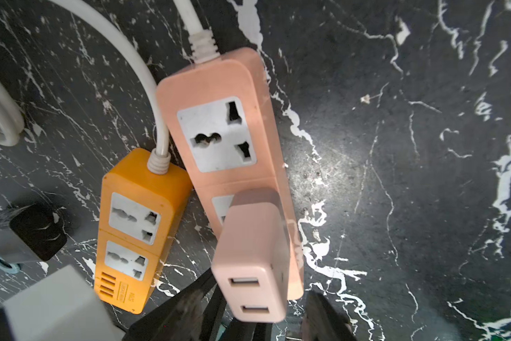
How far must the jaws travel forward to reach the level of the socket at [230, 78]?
1.7 inches
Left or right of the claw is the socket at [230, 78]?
left
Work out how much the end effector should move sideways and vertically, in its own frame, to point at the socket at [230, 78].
0.4 inches to the left; 3.0 inches up
